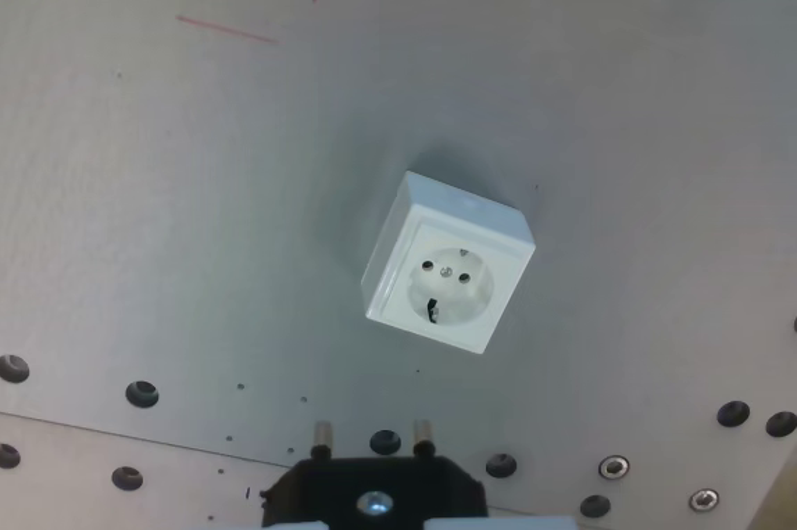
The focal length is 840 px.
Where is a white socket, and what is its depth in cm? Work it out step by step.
Pixel: (453, 251)
Edge pixels: (422, 334), (473, 195)
Size in pixels = √((473 - 422)² + (334 - 195)²) = 148 px
Physical size ≈ 7.2 cm
Distance = focal length · physical size / size in pixels = 840 · 7.2 / 148 = 40.9 cm
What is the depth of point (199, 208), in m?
0.42
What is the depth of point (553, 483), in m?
0.50
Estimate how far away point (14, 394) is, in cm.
46.9
